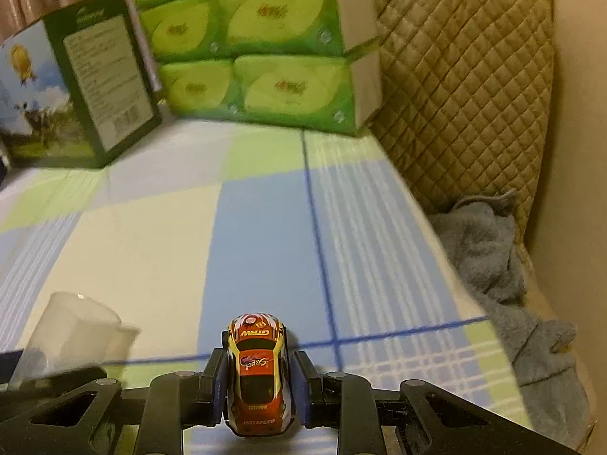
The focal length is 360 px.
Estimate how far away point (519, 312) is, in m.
0.399
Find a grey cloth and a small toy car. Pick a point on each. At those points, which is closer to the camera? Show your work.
Grey cloth: pixel (476, 233), depth ≈ 50.5 cm
Small toy car: pixel (258, 407), depth ≈ 12.0 cm
Comparison: 12.0 < 50.5
Answer: small toy car
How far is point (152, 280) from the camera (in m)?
0.242
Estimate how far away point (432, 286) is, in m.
0.198
